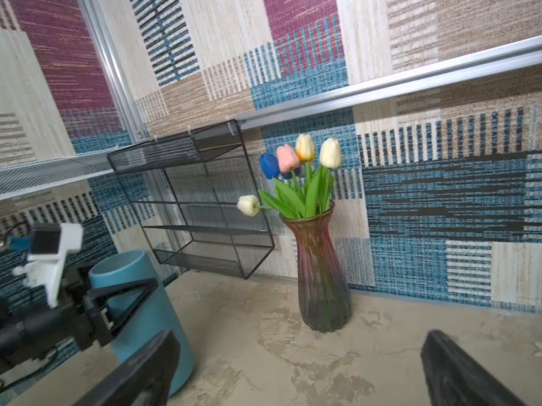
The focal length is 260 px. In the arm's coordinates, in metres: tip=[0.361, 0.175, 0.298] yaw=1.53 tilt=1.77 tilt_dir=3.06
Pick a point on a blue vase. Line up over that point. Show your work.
Blue vase: at (126, 267)
Going straight down, the gripper lands: below the picture
Gap right in the picture: about -0.255 m
Gap up in the picture: about 0.246 m
Picture right, in the arm's axes = (cos(yaw), sin(yaw)) = (cos(1.53), sin(1.53)) = (0.041, 0.999)
Picture up, in the arm's axes = (-sin(yaw), cos(yaw)) = (-0.999, 0.041)
Move = gap right * picture right + gap up * picture up = -0.255 * (0.041, 0.999) + 0.246 * (-0.999, 0.041) = (-0.256, -0.245) m
Target = tip + move = (0.361, 0.175) + (-0.256, -0.245) = (0.105, -0.070) m
Length of the move = sqrt((-0.256)^2 + (-0.245)^2) = 0.354 m
Already lined up (within 0.02 m)? 0.354 >= 0.02, so no
